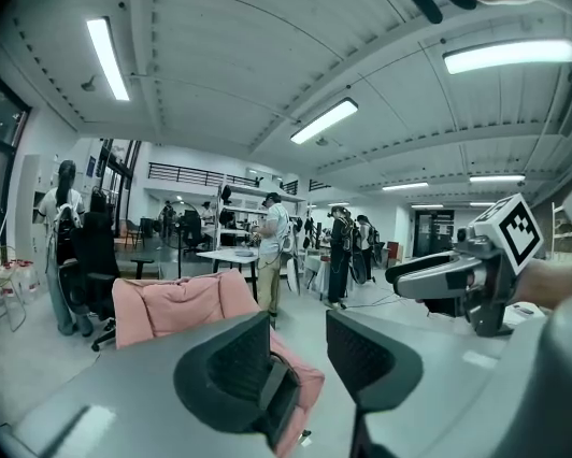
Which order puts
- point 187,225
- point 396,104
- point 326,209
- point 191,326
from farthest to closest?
point 326,209
point 187,225
point 396,104
point 191,326

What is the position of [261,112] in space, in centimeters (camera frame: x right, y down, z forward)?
(-40.9, -185.4, 226.1)

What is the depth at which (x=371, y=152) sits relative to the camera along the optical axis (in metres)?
2.955

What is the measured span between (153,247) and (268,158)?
383.2 centimetres

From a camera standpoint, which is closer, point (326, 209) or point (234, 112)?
point (234, 112)

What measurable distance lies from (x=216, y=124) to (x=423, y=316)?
4.711 m

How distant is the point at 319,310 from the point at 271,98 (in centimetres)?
312.6

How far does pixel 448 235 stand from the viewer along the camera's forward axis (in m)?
3.461

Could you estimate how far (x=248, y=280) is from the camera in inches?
120.89

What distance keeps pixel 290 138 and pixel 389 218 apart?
12.066 feet

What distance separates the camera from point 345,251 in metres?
2.291

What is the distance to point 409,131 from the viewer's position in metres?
2.022

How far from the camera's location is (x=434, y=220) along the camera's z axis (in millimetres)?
3812

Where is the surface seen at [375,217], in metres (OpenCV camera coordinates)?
(2.721, -0.358, 4.477)

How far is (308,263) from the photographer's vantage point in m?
2.975

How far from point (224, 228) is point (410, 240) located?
17.105 ft

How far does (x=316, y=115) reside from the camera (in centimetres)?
220.0

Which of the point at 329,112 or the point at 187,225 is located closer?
the point at 329,112

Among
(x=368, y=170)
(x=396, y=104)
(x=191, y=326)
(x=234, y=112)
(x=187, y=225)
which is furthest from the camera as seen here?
(x=368, y=170)

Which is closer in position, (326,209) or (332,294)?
(332,294)

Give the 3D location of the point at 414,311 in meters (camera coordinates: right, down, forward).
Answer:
(2.014, 1.310, 1.935)

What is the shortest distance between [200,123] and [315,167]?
3.015m

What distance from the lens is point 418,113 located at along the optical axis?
1.565 metres
